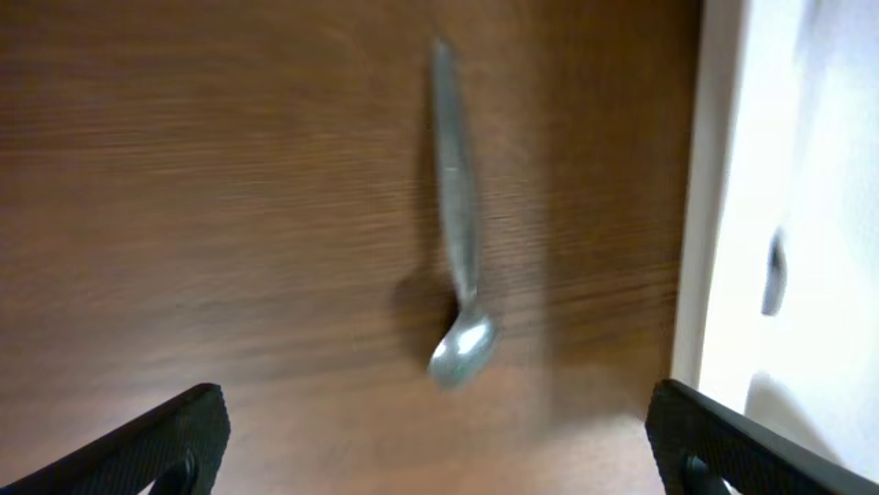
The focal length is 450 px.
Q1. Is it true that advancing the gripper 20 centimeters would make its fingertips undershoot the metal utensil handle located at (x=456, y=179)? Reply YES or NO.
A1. NO.

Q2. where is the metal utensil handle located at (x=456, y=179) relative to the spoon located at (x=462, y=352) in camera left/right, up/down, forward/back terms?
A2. Left: 0.3 centimeters / up: 6.6 centimeters / back: 1.9 centimeters.

